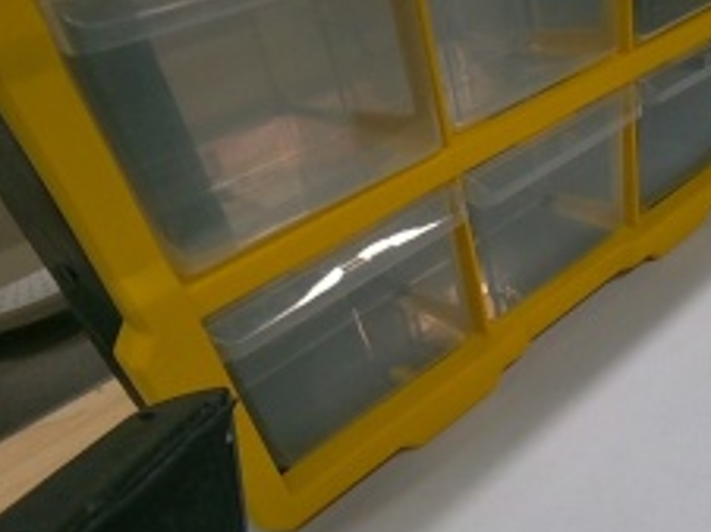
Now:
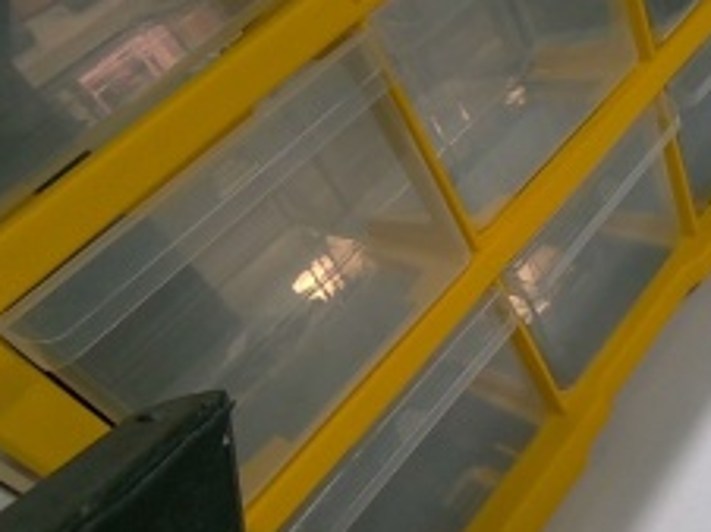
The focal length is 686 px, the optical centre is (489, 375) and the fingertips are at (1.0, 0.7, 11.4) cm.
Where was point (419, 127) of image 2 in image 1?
[428, 27]
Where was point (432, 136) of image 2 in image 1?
[437, 45]
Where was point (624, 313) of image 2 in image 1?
[559, 274]
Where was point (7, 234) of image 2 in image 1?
out of view
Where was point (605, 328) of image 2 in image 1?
[540, 281]
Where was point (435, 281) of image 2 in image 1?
[404, 159]
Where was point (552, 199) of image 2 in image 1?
[521, 129]
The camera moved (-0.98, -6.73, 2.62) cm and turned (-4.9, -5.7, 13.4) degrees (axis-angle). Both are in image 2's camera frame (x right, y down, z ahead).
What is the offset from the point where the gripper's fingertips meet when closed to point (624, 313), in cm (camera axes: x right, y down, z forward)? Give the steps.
In image 1: (559, 274)
Lens distortion: small
With the camera's turn undone = (559, 274) rotated by (4.9, 5.7, -13.4) degrees = (597, 190)
Shift in y = 190 - 313 = -123 px
Pixels from centre = 190 - 375 = -185 px
Depth = (focal length * move down - pixels from centre * move ahead) / shift = (686 * (-6.73) - (-185) * 2.62) / (-123) = (-4616.78 - (-484.7)) / (-123) = -4132.08 / (-123) = 33.6 cm
Right of the camera = (x - centre x) * depth / focal length = (624 - 489) * 33.6 / 686 = 6.6 cm
Down from the camera = (y - centre y) * depth / focal length = (313 - 375) * 33.6 / 686 = -3.0 cm
Offset = (right, down, depth) - fingertips = (6.6, -3.0, 33.6) - (1.0, 0.7, 11.4) = (5.6, -3.7, 22.2) cm
Is that point where the fingertips would close? no
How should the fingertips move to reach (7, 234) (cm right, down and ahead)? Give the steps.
In image 1: out of view, so can't triangulate
Depth: about 14.0 cm
Right of the camera: about -10.0 cm
Down from the camera: about -2.9 cm
Offset = (right, down, depth) - fingertips = (-10.0, -2.9, 14.0) - (1.0, 0.7, 11.4) = (-11.0, -3.6, 2.6) cm
Is that point where the fingertips would close? no
